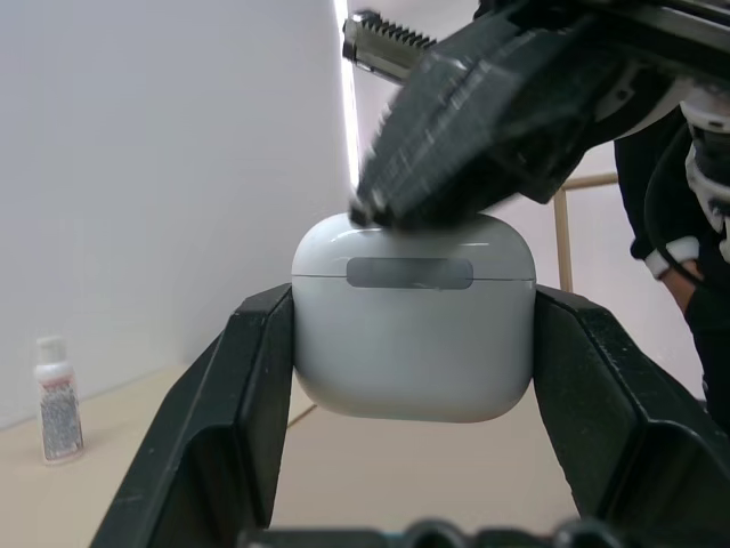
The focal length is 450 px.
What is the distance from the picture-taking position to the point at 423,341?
88 mm

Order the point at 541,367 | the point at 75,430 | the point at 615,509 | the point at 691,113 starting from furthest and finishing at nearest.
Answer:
the point at 75,430, the point at 691,113, the point at 541,367, the point at 615,509

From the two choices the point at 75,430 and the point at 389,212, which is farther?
the point at 75,430

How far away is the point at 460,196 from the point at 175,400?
0.058 m

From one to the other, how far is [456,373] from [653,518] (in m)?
0.037

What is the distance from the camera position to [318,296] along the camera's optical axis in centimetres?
9.2

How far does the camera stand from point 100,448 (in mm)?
499

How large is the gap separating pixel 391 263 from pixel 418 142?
24 millimetres

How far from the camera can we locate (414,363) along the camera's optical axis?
0.089 meters

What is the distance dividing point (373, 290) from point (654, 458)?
53 mm

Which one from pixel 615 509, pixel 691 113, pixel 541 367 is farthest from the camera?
pixel 691 113

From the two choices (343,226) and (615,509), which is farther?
(343,226)

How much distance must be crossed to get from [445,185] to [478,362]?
0.035 metres

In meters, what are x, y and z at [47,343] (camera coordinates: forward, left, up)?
(0.490, 0.347, -0.072)

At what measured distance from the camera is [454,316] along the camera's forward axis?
3.41 inches

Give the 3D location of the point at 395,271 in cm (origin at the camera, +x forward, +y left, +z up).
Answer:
(8.8, -0.7, 0.1)

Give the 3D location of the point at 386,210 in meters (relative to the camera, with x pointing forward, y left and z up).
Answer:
(0.082, -0.004, 0.012)

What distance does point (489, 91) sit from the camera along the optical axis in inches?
2.76

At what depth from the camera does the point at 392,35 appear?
11.8 cm

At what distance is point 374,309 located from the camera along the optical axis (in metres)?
0.090

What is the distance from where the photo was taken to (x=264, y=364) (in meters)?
0.071

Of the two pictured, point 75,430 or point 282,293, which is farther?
point 75,430
